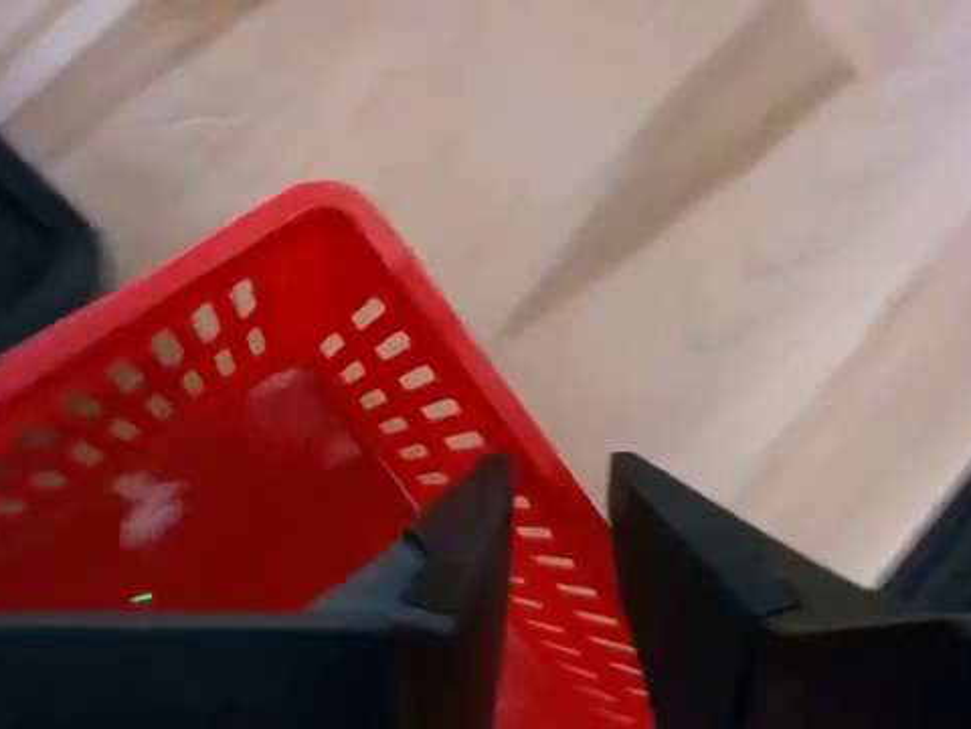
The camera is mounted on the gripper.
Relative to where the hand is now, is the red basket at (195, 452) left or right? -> Relative to my fingers, the red basket is on my left.
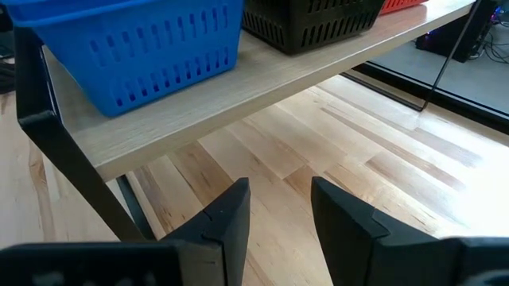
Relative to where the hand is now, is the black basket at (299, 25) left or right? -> Relative to my fingers, the black basket is on my right.
